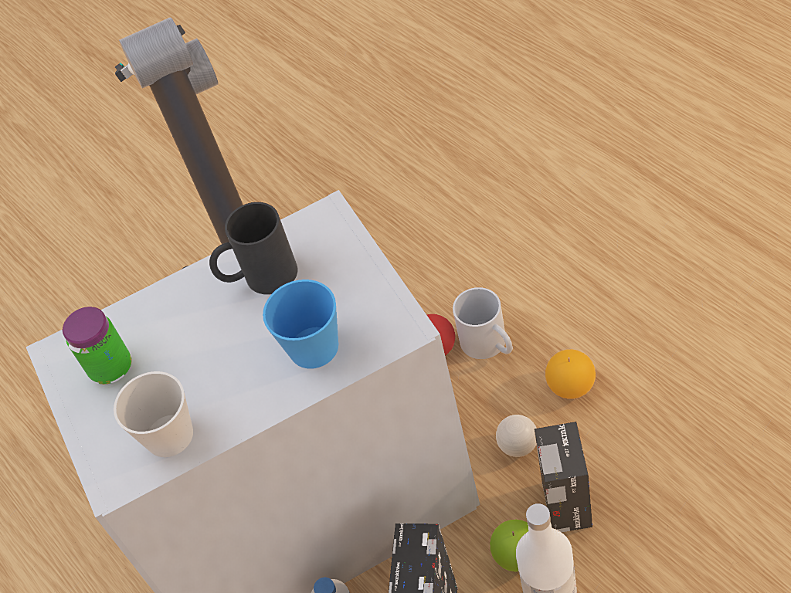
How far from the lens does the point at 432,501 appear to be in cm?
184.3

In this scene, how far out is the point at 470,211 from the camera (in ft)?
7.51

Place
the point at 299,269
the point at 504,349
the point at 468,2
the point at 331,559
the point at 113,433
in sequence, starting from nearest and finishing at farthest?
the point at 113,433 < the point at 299,269 < the point at 331,559 < the point at 504,349 < the point at 468,2

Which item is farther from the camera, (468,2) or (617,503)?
(468,2)

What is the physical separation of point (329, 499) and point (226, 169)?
608 millimetres

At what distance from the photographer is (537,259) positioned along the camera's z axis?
2.20m

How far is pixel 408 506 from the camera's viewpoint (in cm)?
181.7

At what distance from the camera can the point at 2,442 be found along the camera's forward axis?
214.9cm

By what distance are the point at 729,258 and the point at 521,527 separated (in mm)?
643

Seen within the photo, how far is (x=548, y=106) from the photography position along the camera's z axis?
2.42 m

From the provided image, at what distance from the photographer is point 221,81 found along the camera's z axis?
8.585ft

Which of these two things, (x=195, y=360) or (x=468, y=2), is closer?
(x=195, y=360)

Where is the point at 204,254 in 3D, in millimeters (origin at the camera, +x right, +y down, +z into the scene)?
(-361, -80, 2334)

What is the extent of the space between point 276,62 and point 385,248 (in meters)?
0.59

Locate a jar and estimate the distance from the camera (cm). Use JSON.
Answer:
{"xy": [96, 345], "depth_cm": 153.3}

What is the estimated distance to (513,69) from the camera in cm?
249.5

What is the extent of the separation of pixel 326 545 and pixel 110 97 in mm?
1272

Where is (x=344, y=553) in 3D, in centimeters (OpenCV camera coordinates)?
(-7.5, 37.9, 182.4)
